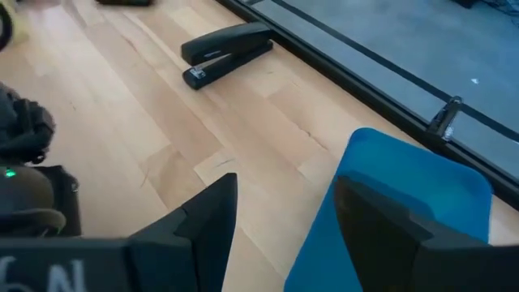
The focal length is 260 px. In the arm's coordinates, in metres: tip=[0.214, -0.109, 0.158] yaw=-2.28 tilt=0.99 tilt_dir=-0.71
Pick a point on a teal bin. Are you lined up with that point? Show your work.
Teal bin: pixel (439, 186)
Spot straight below the gripper: (271, 270)
Error right in the image ≈ 0.174 m
Error up in the image ≈ 0.074 m
Image right, in the arm's axes = (cos(yaw), sin(yaw)) = (cos(-2.28), sin(-2.28)) = (-0.651, -0.759)
Image up, in the arm's axes = (-sin(yaw), cos(yaw)) = (0.759, -0.651)
Move = error right × image right + error up × image up = 0.174 × (-0.651, -0.759) + 0.074 × (0.759, -0.651) = (-0.057, -0.180) m
New position = tip + move = (0.214, -0.109) + (-0.057, -0.180) = (0.157, -0.289) m
Distance to move = √((-0.057)² + (-0.180)²) = 0.189 m
Lined up (within 0.02 m)? 0.189 ≥ 0.02, so no
